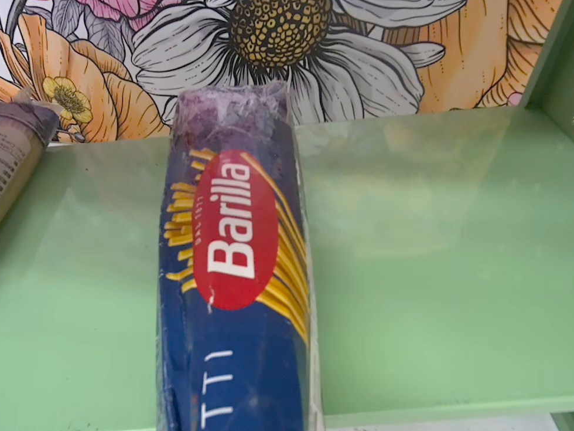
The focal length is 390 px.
Operator: In this picture, how far from the camera is point column 434, row 142 in cm? Roughly is fine. Tell me briefly.
Robot: It's 27 centimetres away.
Operator: In this picture, how far from the camera is point column 12, row 363 in cm? Roughly is fine. Tell me briefly.
Robot: It's 16 centimetres away.
Operator: In this picture, how far from the camera is point column 315, row 147 in cm? Roughly is fine. Tell me briefly.
Robot: It's 27 centimetres away.
Operator: In this picture, how far from the camera is point column 198, row 155 in cm? Roughly is fine. Tell me briefly.
Robot: It's 17 centimetres away.
Operator: In this picture, how far from the camera is point column 472, row 234 in cm? Roughly is fine. Tell me briefly.
Robot: It's 21 centimetres away.
Operator: In this picture, how far from the camera is point column 239, row 392 in cm? Roughly is fine. Tell me briefly.
Robot: It's 8 centimetres away.
